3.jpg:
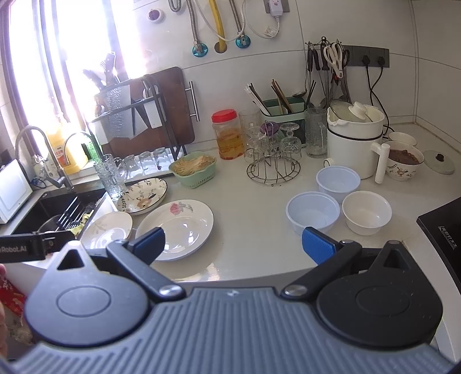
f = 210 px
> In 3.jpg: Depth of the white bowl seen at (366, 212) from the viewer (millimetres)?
Estimated at 424 millimetres.
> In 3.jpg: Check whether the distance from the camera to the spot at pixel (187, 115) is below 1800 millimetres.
yes
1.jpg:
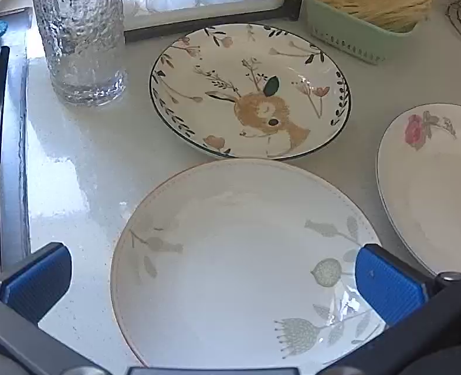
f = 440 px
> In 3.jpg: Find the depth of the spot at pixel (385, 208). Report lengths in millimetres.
The spot at pixel (385, 208) sits about 379 millimetres away.
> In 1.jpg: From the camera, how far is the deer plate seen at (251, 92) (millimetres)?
The camera is 415 millimetres from the deer plate seen at (251, 92).
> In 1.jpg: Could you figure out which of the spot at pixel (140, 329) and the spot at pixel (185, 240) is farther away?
That's the spot at pixel (185, 240).
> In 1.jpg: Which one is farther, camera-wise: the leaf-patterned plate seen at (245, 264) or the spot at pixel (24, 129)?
The farther one is the spot at pixel (24, 129).
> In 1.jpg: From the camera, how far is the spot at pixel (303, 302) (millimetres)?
Somewhere near 301 millimetres.
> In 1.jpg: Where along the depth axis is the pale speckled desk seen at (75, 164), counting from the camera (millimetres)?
Around 358 millimetres.
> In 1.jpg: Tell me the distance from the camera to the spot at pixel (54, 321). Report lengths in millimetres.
The camera is 282 millimetres from the spot at pixel (54, 321).
